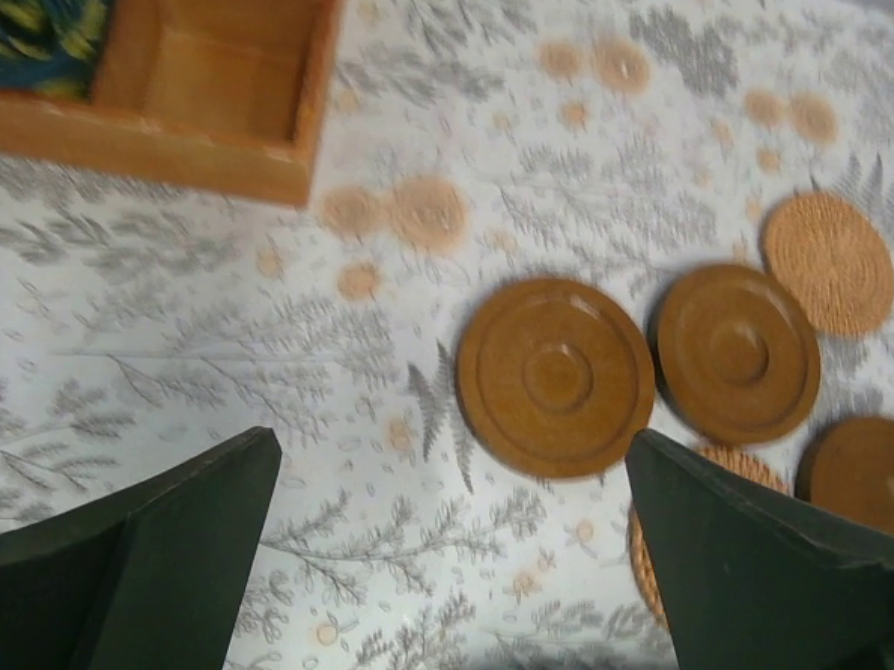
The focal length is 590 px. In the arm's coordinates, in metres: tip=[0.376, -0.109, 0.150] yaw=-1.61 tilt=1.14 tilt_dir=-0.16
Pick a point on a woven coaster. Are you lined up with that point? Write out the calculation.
Woven coaster: pixel (828, 255)
Where the gripper would land if lowered vertically: (380, 478)
Gap right in the image ≈ 0.280 m
Gap up in the image ≈ 0.143 m
Image right, in the arm's axes = (cos(yaw), sin(yaw)) = (cos(-1.61), sin(-1.61)) = (-0.039, -0.999)
Image up, in the arm's axes = (-sin(yaw), cos(yaw)) = (0.999, -0.039)
Move = gap right × image right + gap up × image up = 0.280 × (-0.039, -0.999) + 0.143 × (0.999, -0.039) = (0.132, -0.285) m
New position = tip + move = (0.376, -0.109) + (0.132, -0.285) = (0.508, -0.394) m
Distance to move = √(0.132² + (-0.285)²) = 0.314 m
Lined up (within 0.02 m)? 0.314 ≥ 0.02, so no
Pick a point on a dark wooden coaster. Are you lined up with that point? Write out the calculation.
Dark wooden coaster: pixel (554, 372)
Where the gripper would land if lowered vertically: (380, 478)
Gap right in the image ≈ 0.089 m
Gap up in the image ≈ 0.056 m
Image right, in the arm's axes = (cos(yaw), sin(yaw)) = (cos(-1.61), sin(-1.61)) = (-0.039, -0.999)
Image up, in the arm's axes = (-sin(yaw), cos(yaw)) = (0.999, -0.039)
Move = gap right × image right + gap up × image up = 0.089 × (-0.039, -0.999) + 0.056 × (0.999, -0.039) = (0.052, -0.091) m
New position = tip + move = (0.376, -0.109) + (0.052, -0.091) = (0.428, -0.200) m
Distance to move = √(0.052² + (-0.091)²) = 0.105 m
Lined up (within 0.02 m)? 0.105 ≥ 0.02, so no
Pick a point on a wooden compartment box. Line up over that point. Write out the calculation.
Wooden compartment box: pixel (209, 94)
Where the gripper would land if lowered vertically: (380, 478)
Gap right in the image ≈ -0.097 m
Gap up in the image ≈ 0.194 m
Image right, in the arm's axes = (cos(yaw), sin(yaw)) = (cos(-1.61), sin(-1.61)) = (-0.039, -0.999)
Image up, in the arm's axes = (-sin(yaw), cos(yaw)) = (0.999, -0.039)
Move = gap right × image right + gap up × image up = -0.097 × (-0.039, -0.999) + 0.194 × (0.999, -0.039) = (0.198, 0.089) m
New position = tip + move = (0.376, -0.109) + (0.198, 0.089) = (0.574, -0.020) m
Distance to move = √(0.198² + 0.089²) = 0.217 m
Already lined up (within 0.02 m)? 0.217 ≥ 0.02, so no
